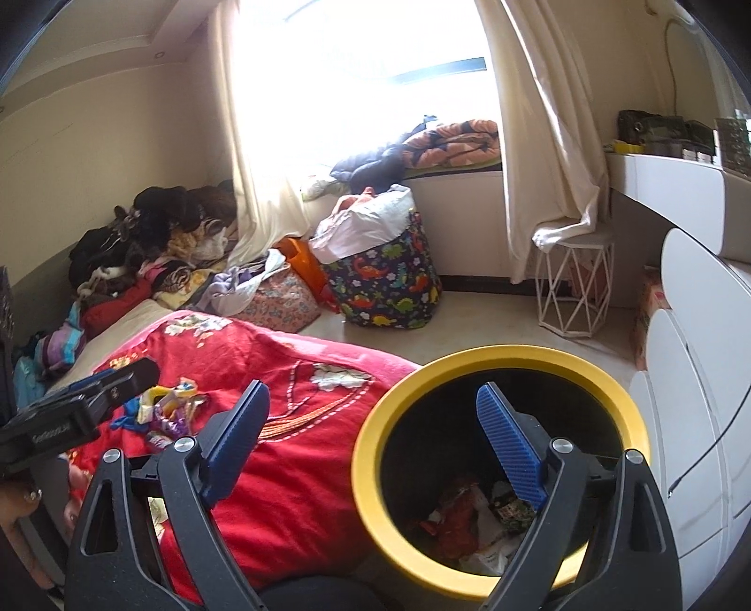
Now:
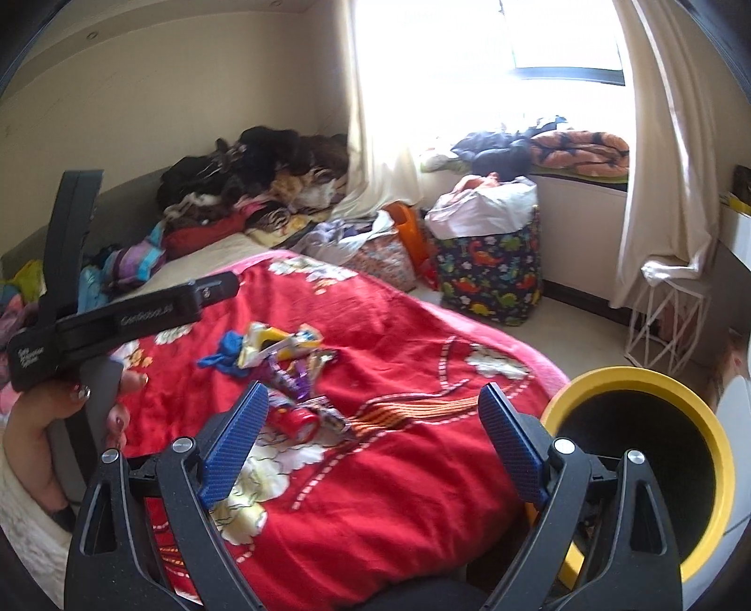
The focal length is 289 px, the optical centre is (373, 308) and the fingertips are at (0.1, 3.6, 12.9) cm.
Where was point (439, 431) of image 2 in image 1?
[279, 446]
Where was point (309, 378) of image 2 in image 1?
[186, 421]
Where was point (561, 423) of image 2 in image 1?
[396, 419]
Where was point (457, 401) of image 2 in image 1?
[299, 417]
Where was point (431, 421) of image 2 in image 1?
[275, 439]
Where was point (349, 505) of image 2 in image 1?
[219, 516]
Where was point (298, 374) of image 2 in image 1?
[177, 420]
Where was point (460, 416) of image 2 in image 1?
[300, 431]
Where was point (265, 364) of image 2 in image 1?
[155, 417]
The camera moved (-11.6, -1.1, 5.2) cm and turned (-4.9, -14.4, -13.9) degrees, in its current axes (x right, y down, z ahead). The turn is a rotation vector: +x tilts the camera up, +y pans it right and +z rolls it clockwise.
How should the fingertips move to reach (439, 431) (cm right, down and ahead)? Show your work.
In image 1: (279, 446)
Lens distortion: too large to triangulate
Estimated depth ≈ 24.0 cm
Right of the camera ≈ 5.9 cm
Down from the camera ≈ 11.1 cm
From the fingertips = (right, down, depth) - fingertips = (5.9, 11.1, 24.0) - (0.1, 3.6, 12.9) = (5.8, 7.5, 11.1) cm
Is that point where the fingertips would close? no
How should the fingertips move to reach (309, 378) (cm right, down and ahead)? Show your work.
In image 1: (186, 421)
Lens distortion: too large to triangulate
Estimated depth ≈ 30.8 cm
Right of the camera ≈ -7.1 cm
Down from the camera ≈ 7.7 cm
From the fingertips = (right, down, depth) - fingertips = (-7.1, 7.7, 30.8) - (0.1, 3.6, 12.9) = (-7.2, 4.1, 17.9) cm
Is that point where the fingertips would close? no
